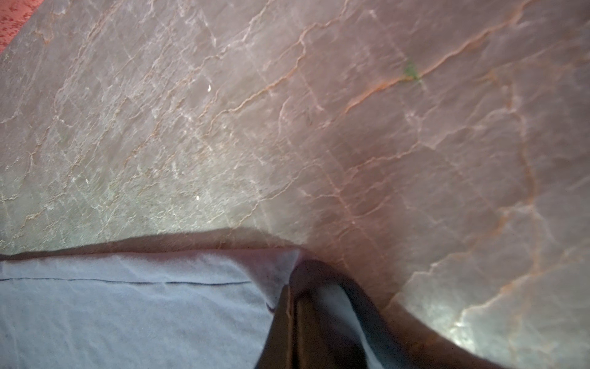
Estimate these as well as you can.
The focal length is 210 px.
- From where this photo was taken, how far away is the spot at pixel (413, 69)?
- about 90mm
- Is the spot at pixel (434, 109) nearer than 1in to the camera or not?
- nope
